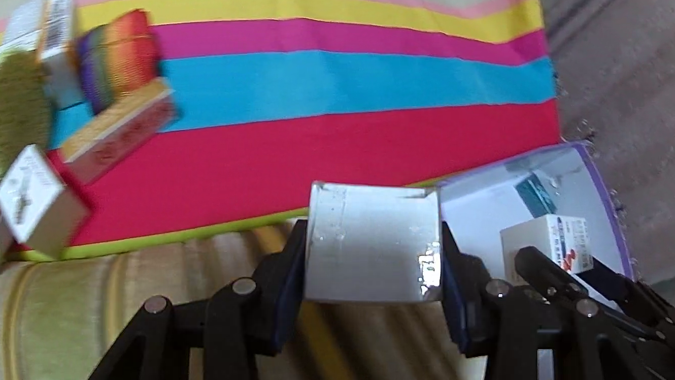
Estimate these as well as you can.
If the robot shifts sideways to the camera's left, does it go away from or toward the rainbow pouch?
Toward.
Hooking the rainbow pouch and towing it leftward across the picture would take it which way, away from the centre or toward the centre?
Away from the centre.
